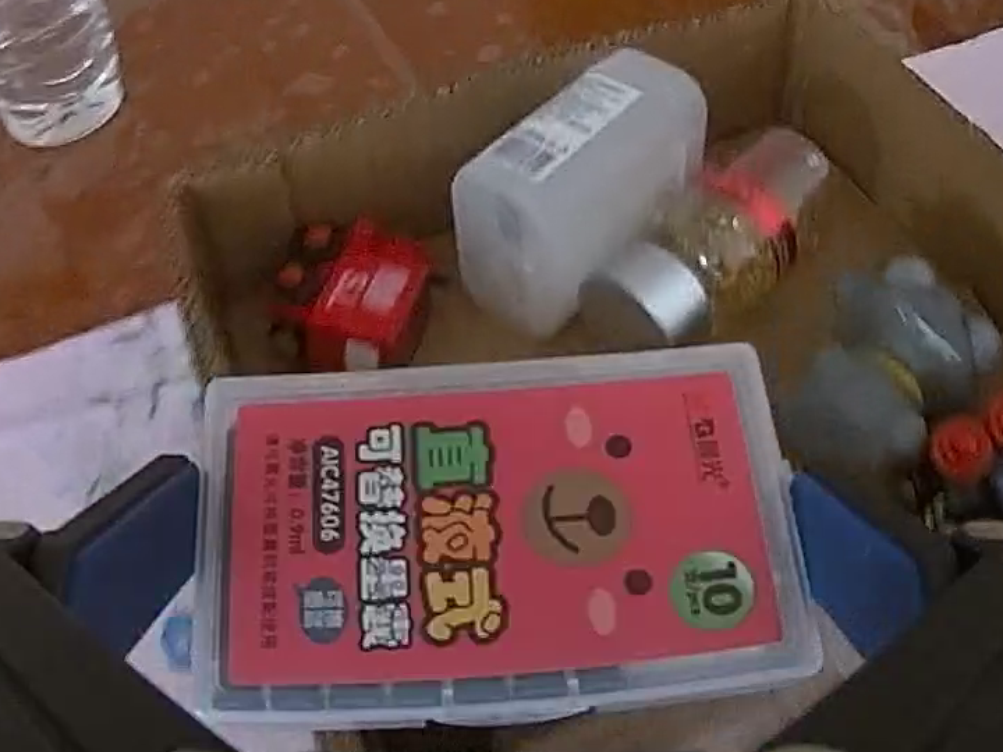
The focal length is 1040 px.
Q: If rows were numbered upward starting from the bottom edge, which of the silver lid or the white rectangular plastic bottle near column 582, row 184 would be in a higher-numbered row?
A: the white rectangular plastic bottle
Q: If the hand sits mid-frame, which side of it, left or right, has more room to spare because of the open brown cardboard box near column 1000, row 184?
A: left
